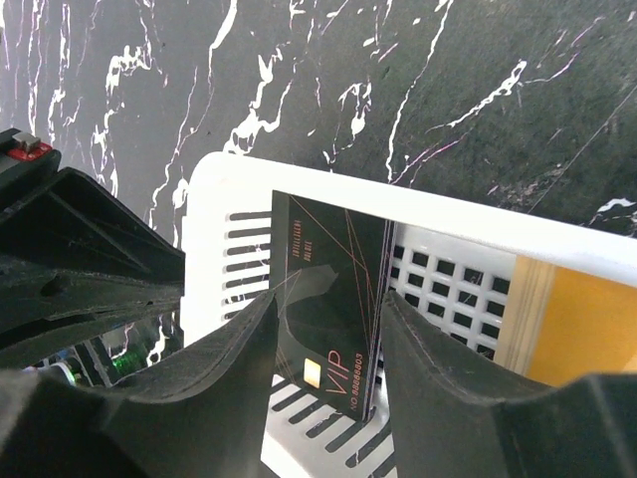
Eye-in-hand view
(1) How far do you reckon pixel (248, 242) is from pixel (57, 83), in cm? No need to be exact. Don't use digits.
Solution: Twenty-nine centimetres.
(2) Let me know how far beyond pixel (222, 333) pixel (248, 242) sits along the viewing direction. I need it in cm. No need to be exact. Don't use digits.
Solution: Eight centimetres.
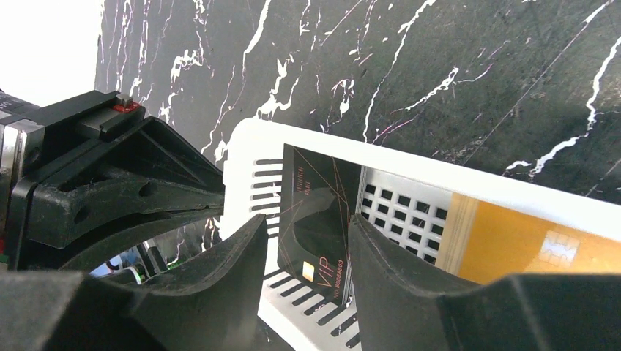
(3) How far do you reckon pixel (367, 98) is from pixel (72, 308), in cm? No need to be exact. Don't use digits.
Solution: Fifteen centimetres.
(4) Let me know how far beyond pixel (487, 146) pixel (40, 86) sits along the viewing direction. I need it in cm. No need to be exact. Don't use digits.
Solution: Thirty-four centimetres.
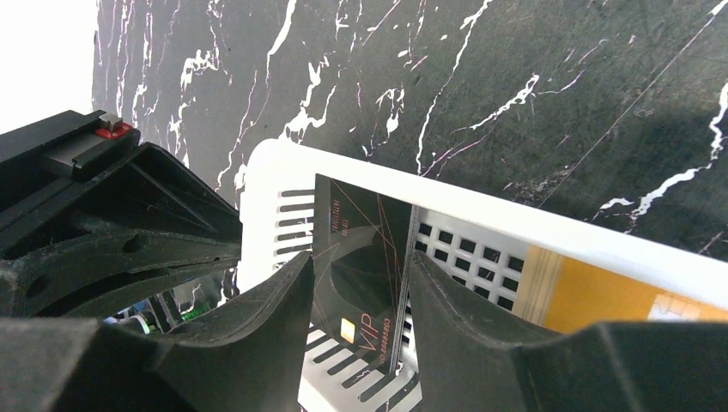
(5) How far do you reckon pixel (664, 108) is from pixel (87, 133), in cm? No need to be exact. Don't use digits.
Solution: Twenty centimetres.
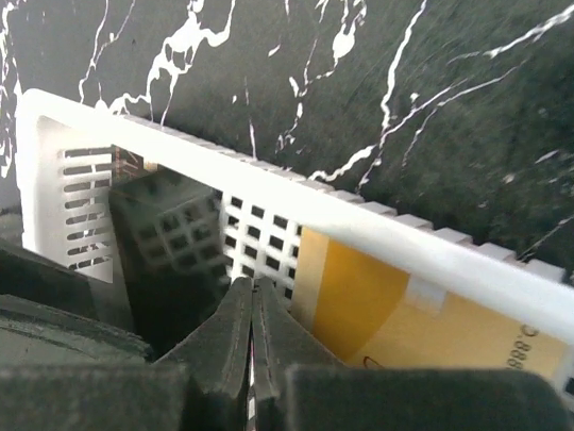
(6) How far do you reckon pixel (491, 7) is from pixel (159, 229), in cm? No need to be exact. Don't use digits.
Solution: Ten centimetres.
